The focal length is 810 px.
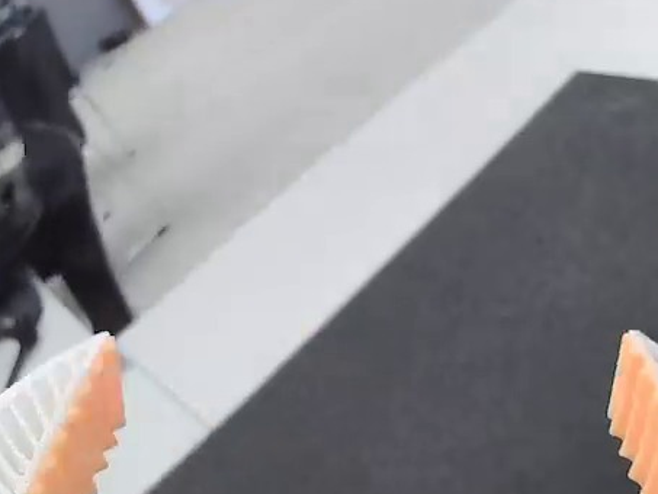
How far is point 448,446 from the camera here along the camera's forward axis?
0.506 metres

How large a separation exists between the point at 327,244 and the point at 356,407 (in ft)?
0.747

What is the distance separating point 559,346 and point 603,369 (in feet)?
0.136

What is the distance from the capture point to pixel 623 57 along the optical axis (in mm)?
796

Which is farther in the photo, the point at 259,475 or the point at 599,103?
the point at 599,103

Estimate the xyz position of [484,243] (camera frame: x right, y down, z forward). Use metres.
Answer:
(0.128, -0.003, 0.655)

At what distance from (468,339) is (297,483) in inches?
6.40

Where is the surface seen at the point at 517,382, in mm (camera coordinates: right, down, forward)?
(127, 92, 523)

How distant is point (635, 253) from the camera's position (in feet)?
1.855

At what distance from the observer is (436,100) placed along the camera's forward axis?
90.5 cm

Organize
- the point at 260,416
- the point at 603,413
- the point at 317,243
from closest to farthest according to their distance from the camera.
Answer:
1. the point at 603,413
2. the point at 260,416
3. the point at 317,243

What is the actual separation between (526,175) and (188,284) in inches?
14.16

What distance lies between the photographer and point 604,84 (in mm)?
770

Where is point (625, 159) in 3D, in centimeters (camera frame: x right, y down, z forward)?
(25.9, -7.7, 66.0)

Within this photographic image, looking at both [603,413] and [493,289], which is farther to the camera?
[493,289]

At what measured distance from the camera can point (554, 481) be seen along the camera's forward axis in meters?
0.448

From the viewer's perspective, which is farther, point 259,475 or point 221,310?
point 221,310

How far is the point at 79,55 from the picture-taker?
4.445 metres

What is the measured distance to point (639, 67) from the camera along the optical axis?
2.509 ft

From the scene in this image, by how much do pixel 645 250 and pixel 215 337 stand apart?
15.05 inches

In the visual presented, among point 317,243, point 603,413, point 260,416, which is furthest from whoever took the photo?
point 317,243

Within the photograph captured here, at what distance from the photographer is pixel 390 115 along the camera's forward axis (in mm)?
925

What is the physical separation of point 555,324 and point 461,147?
296mm
